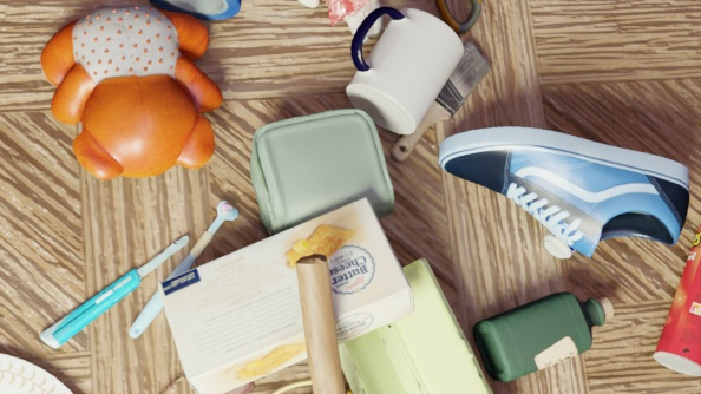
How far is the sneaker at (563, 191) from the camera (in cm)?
103.3
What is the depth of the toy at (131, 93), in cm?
101.0
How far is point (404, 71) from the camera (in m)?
1.01
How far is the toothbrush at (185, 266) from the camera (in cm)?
101.1
